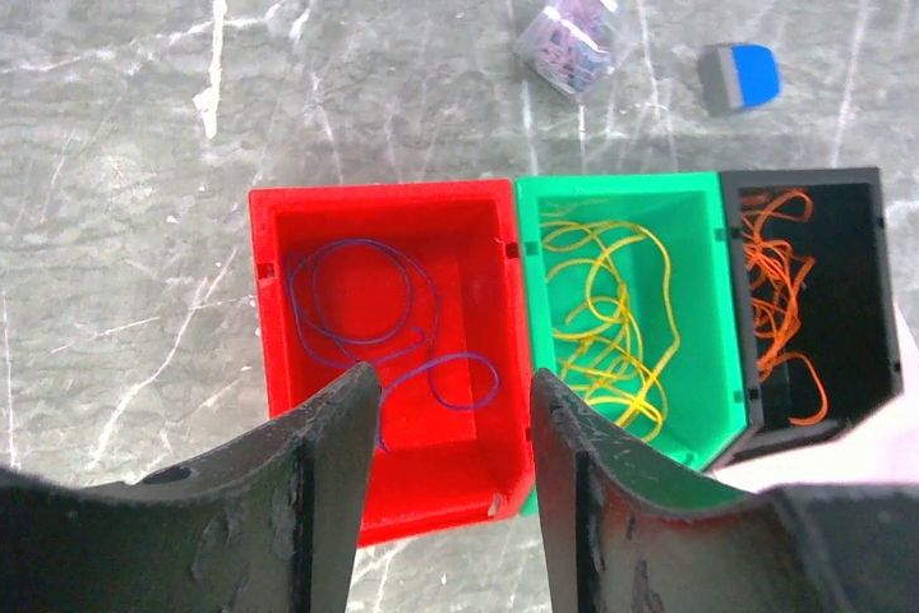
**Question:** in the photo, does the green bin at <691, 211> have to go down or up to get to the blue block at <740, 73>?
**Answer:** up

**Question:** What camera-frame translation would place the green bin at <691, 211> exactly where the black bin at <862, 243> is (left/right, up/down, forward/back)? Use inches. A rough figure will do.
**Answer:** 5 to the right, 1 down, 1 forward

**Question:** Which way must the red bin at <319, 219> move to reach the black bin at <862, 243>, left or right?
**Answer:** right

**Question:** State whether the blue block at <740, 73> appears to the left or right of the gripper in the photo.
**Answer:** right

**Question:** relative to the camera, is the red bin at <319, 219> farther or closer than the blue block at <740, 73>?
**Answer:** closer

